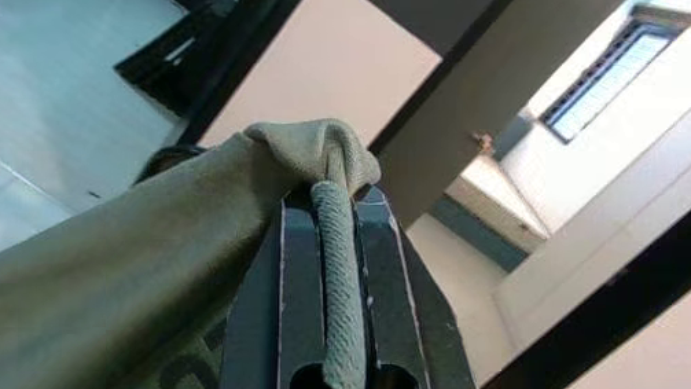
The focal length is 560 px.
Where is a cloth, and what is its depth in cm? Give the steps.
Pixel: (133, 253)
Edges: (67, 222), (142, 373)
Size in pixels = sqrt((142 - 67)^2 + (373 - 222)^2) = 169 px
True size ≈ 3.3 cm
Depth = focal length * true size / size in pixels = 560 * 3.3 / 169 = 10.9 cm
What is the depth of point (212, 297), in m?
0.102
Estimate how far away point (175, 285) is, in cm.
10.0
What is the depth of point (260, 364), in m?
0.065
